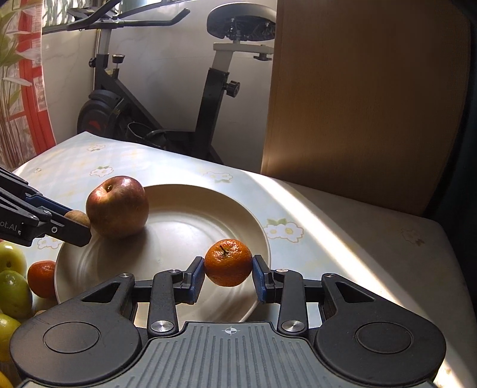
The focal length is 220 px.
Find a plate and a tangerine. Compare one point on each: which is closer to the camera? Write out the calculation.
Plate: at (187, 218), depth ~ 24.0 cm
Tangerine: at (227, 263), depth ~ 12.1 cm
Comparison: 12.1 < 24.0
Answer: tangerine
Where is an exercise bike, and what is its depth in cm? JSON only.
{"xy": [111, 113], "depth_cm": 79.5}
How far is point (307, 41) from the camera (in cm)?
22.9
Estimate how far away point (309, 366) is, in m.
0.042
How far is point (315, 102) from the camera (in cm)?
27.9
